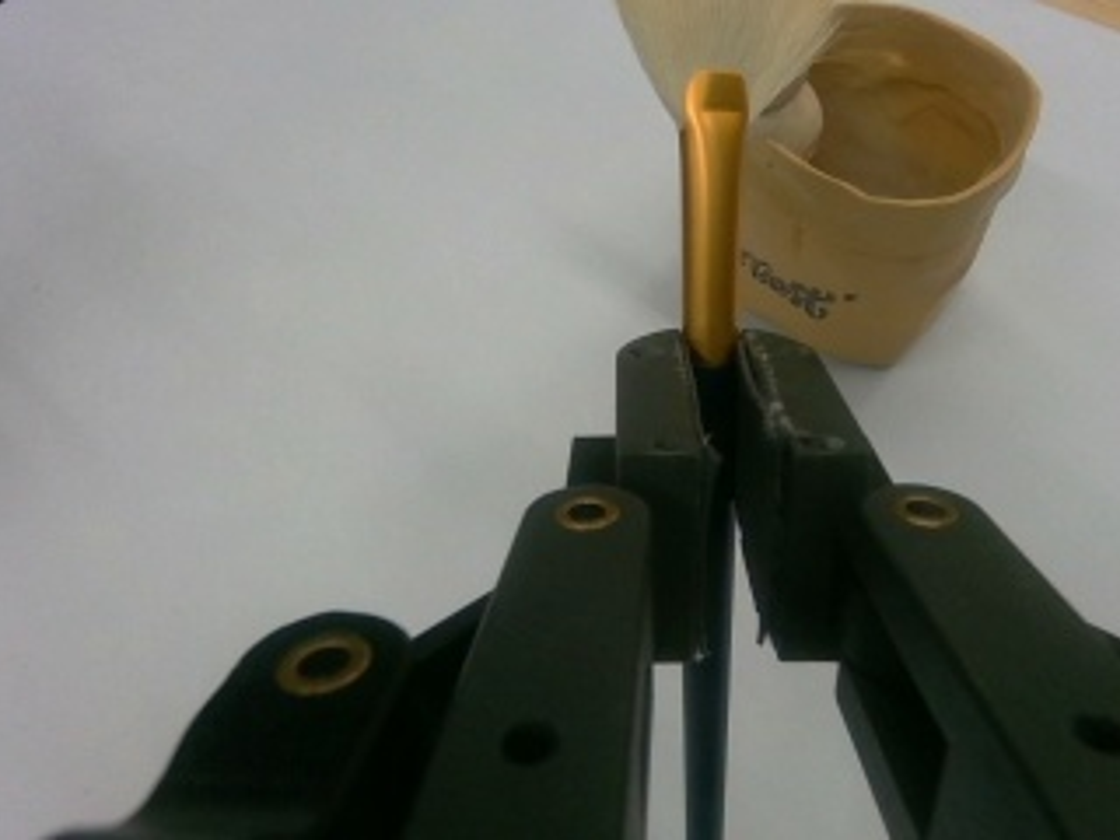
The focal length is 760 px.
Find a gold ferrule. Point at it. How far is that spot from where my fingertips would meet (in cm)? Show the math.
Where the fingertips would meet: pixel (717, 463), depth ≈ 11.2 cm
Gold ferrule: pixel (715, 113), depth ≈ 8.4 cm
Forward = object depth - fingertip depth = 8.4 - 11.2 = -2.8 cm
Right of the fingertips ≈ -0.2 cm
Down from the fingertips ≈ -4.0 cm
Distance = sqrt(forward^2 + right^2 + down^2) = sqrt((-2.8)^2 + (-0.2)^2 + (-4.0)^2) = 4.9 cm
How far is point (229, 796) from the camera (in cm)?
4.8
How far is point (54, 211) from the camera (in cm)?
31.1
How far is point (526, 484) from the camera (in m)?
0.24
